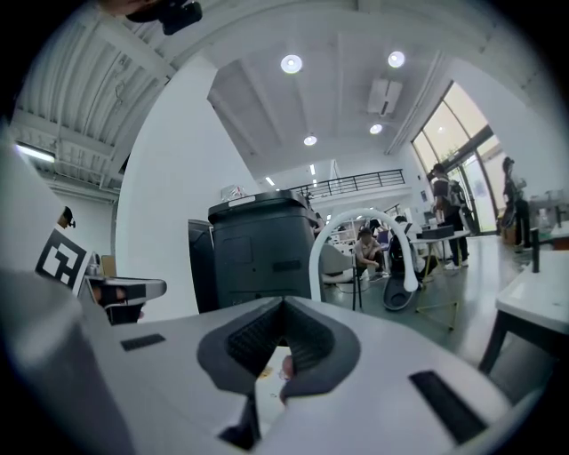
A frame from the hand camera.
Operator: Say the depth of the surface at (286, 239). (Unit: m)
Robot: 0.571
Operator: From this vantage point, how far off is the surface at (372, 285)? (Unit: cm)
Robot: 179.5
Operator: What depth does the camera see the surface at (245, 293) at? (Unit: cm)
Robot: 56.4
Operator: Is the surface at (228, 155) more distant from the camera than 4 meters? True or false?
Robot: False
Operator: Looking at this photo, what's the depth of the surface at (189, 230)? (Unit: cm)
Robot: 76.5
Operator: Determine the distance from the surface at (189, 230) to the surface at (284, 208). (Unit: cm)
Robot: 64.9
